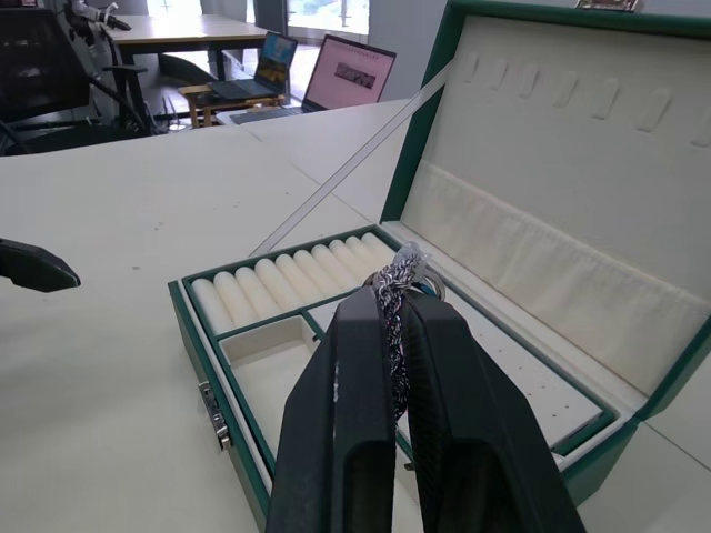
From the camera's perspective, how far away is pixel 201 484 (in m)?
0.234

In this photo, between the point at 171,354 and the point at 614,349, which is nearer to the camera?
the point at 614,349

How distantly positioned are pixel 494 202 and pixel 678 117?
11.2cm

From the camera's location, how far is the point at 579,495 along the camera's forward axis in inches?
8.48

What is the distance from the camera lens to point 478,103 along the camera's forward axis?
30.2 centimetres

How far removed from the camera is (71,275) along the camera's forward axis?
246 mm

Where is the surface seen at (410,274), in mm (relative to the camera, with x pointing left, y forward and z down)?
(-13, 102, 2)

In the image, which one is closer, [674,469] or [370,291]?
[370,291]

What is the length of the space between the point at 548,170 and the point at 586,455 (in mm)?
163

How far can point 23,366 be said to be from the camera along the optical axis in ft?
0.971

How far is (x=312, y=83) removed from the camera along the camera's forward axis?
51.47 inches

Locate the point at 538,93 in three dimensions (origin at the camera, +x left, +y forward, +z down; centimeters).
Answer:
(-11.5, 26.7, -10.8)

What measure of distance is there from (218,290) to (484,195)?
0.635 feet

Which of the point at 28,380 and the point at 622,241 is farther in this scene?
the point at 28,380

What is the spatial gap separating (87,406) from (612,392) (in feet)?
1.008

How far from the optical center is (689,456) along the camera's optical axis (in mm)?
258

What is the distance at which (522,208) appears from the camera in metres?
0.280
